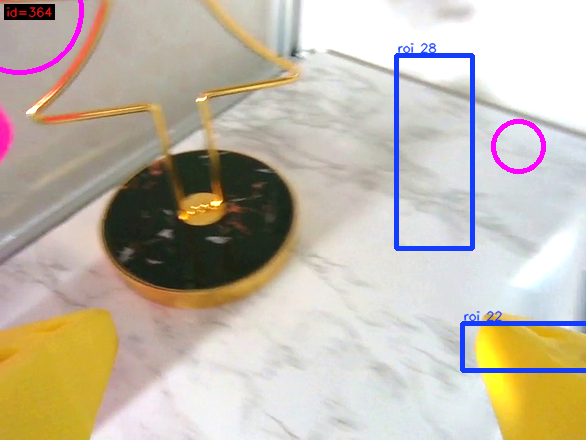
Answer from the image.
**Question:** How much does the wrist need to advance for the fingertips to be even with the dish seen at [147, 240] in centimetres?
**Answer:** roughly 15.3 centimetres

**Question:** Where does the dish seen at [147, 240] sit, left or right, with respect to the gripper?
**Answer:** left

